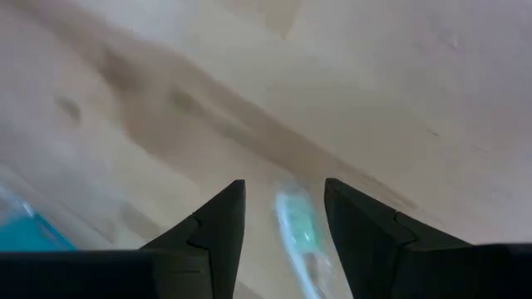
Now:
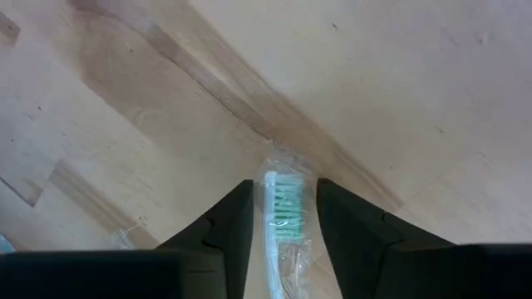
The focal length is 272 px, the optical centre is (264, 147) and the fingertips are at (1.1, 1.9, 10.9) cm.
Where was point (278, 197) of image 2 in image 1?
[291, 215]
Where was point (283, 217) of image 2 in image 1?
[300, 232]
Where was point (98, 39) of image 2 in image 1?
[133, 102]
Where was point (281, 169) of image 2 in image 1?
[290, 189]
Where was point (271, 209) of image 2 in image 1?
[287, 227]
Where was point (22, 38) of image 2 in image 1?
[83, 116]
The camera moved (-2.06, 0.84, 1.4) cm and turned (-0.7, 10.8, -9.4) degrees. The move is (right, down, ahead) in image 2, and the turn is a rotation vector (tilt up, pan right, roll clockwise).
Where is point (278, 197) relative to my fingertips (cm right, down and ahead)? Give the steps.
Same point in image 1: (291, 215)
Lens distortion: small
Without the rotation = (291, 215) rotated by (0.7, -10.8, 9.4) degrees = (229, 211)
Disparity in x = 229 - 278 = -49 px
Pixels from centre = 229 - 264 = -35 px
Depth = (focal length * move right - pixels from centre * move ahead) / disparity = (272 * (-2.06) - (-35) * 1.4) / (-49) = (-560.32 - (-49)) / (-49) = -511.32 / (-49) = 10.4 cm
Right of the camera = (x - centre x) * depth / focal length = (278 - 264) * 10.4 / 272 = 0.5 cm
Down from the camera = (y - centre y) * depth / focal length = (197 - 147) * 10.4 / 272 = 1.9 cm
From the fingertips = (right, down, depth) - fingertips = (0.5, 1.9, 10.4) - (1.1, 1.9, 10.9) = (-0.6, 0.0, -0.5) cm
Between the fingers? yes
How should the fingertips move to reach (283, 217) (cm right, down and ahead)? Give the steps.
Same point in image 1: (300, 232)
Lens distortion: small
Without the rotation = (300, 232) rotated by (0.7, -10.8, 9.4) degrees = (235, 229)
Disparity in x = 235 - 283 = -48 px
Pixels from centre = 235 - 264 = -29 px
Depth = (focal length * move right - pixels from centre * move ahead) / disparity = (272 * (-2.06) - (-29) * 1.4) / (-48) = (-560.32 - (-40.6)) / (-48) = -519.72 / (-48) = 10.8 cm
Right of the camera = (x - centre x) * depth / focal length = (283 - 264) * 10.8 / 272 = 0.8 cm
Down from the camera = (y - centre y) * depth / focal length = (217 - 147) * 10.8 / 272 = 2.8 cm
From the fingertips = (right, down, depth) - fingertips = (0.8, 2.8, 10.8) - (1.1, 1.9, 10.9) = (-0.3, 0.9, -0.1) cm
Between the fingers? yes
